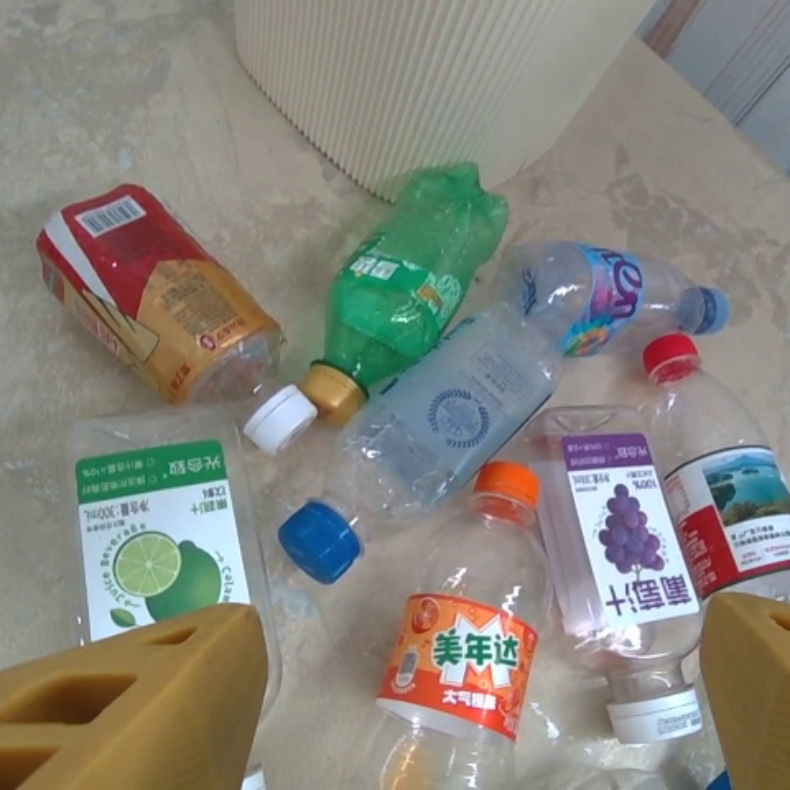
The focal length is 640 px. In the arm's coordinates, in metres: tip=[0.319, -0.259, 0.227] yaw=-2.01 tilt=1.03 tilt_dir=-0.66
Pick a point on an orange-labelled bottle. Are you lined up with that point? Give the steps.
Orange-labelled bottle: at (463, 650)
Spot straight below the gripper: (302, 715)
Error right in the picture ~ 0.050 m
Error up in the picture ~ 0.020 m
Picture right, in the arm's axes = (cos(yaw), sin(yaw)) = (cos(-2.01), sin(-2.01)) = (-0.425, -0.905)
Picture up, in the arm's axes = (-sin(yaw), cos(yaw)) = (0.905, -0.425)
Move = error right * picture right + error up * picture up = 0.050 * (-0.425, -0.905) + 0.020 * (0.905, -0.425) = (-0.003, -0.054) m
Target = tip + move = (0.319, -0.259) + (-0.003, -0.054) = (0.316, -0.313) m
Distance to move = sqrt((-0.003)**2 + (-0.054)**2) = 0.054 m
Lined up (within 0.02 m)? 0.054 >= 0.02, so no
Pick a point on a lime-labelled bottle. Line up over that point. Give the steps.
Lime-labelled bottle: at (148, 545)
Spot straight below the gripper: (302, 715)
Error right in the picture ~ -0.068 m
Error up in the picture ~ 0.051 m
Picture right, in the arm's axes = (cos(yaw), sin(yaw)) = (cos(-2.01), sin(-2.01)) = (-0.425, -0.905)
Picture up, in the arm's axes = (-sin(yaw), cos(yaw)) = (0.905, -0.425)
Move = error right * picture right + error up * picture up = -0.068 * (-0.425, -0.905) + 0.051 * (0.905, -0.425) = (0.075, 0.040) m
Target = tip + move = (0.319, -0.259) + (0.075, 0.040) = (0.394, -0.219) m
Distance to move = sqrt(0.075**2 + 0.040**2) = 0.085 m
Lined up already (within 0.02 m)? 0.085 >= 0.02, so no
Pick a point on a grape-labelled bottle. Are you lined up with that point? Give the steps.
Grape-labelled bottle: at (629, 562)
Spot straight below the gripper: (302, 715)
Error right in the picture ~ 0.139 m
Error up in the picture ~ 0.067 m
Picture right, in the arm's axes = (cos(yaw), sin(yaw)) = (cos(-2.01), sin(-2.01)) = (-0.425, -0.905)
Picture up, in the arm's axes = (-sin(yaw), cos(yaw)) = (0.905, -0.425)
Move = error right * picture right + error up * picture up = 0.139 * (-0.425, -0.905) + 0.067 * (0.905, -0.425) = (0.002, -0.154) m
Target = tip + move = (0.319, -0.259) + (0.002, -0.154) = (0.321, -0.413) m
Distance to move = sqrt(0.002**2 + (-0.154)**2) = 0.154 m
Lined up (within 0.02 m)? 0.154 >= 0.02, so no
